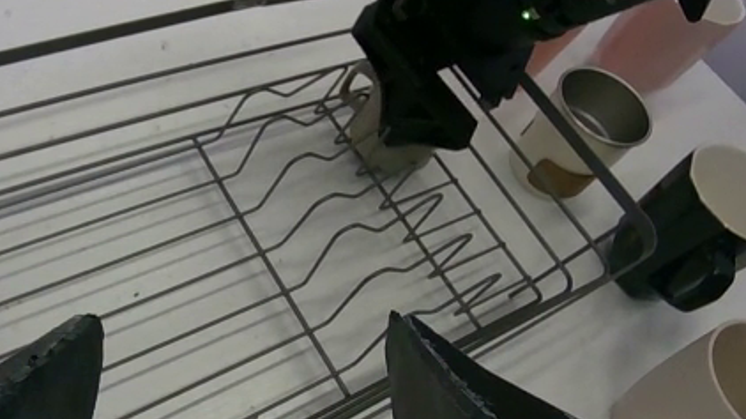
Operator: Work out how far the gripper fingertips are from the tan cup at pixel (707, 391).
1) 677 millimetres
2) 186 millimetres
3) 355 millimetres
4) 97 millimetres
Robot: 3
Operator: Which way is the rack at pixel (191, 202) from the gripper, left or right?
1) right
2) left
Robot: 2
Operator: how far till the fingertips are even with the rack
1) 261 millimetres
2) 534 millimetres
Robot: 1
